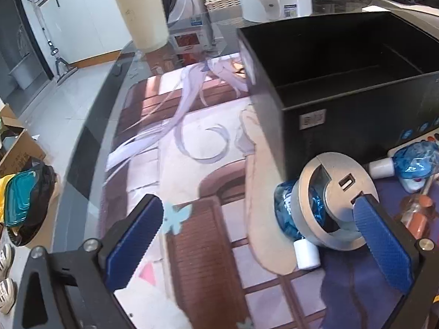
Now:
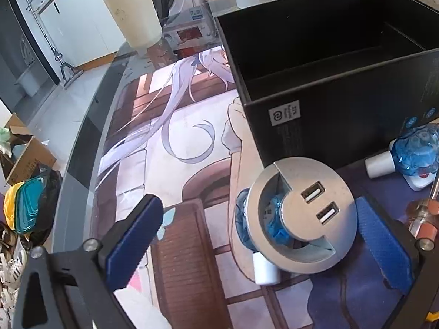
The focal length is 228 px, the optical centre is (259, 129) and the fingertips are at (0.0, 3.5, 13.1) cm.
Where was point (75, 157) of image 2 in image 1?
[79, 153]
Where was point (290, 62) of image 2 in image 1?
[300, 74]
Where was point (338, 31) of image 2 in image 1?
[344, 50]
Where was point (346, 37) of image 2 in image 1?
[350, 55]
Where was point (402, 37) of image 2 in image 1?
[399, 58]
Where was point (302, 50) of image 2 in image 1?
[311, 65]
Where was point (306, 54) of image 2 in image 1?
[314, 68]
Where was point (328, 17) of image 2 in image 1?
[336, 37]
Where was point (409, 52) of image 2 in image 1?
[409, 74]
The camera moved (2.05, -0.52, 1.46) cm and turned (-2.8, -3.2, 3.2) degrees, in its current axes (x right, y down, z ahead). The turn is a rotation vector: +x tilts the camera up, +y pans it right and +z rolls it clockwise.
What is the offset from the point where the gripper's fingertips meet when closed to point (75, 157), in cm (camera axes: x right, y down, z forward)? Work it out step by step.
Same point in image 1: (79, 153)
Lens distortion: too large to triangulate
Estimated depth ≈ 20.4 cm
Right of the camera ≈ -21.8 cm
Down from the camera ≈ 3.3 cm
Offset = (right, down, depth) - fingertips = (-21.8, 3.3, 20.4) - (0.0, 3.5, 13.1) = (-21.8, -0.2, 7.3) cm
Between the fingers? no
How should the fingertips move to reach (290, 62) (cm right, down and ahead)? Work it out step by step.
Same point in image 1: (300, 74)
Lens distortion: small
Without the rotation = (300, 74) rotated by (2.8, 3.2, -3.2) degrees = (310, 59)
Parallax in x = 310 - 290 = 20 px
Pixels from centre = 310 - 259 = 51 px
Depth = (focal length × move right - pixels from centre × move ahead) / parallax = (228 × 2.05 - 51 × 1.46) / 20 = (467.4 - 74.46) / 20 = 392.94 / 20 = 19.6 cm
Right of the camera ≈ 2.8 cm
Down from the camera ≈ -6.0 cm
Offset = (right, down, depth) - fingertips = (2.8, -6.0, 19.6) - (0.0, 3.5, 13.1) = (2.8, -9.5, 6.5) cm
Between the fingers? no
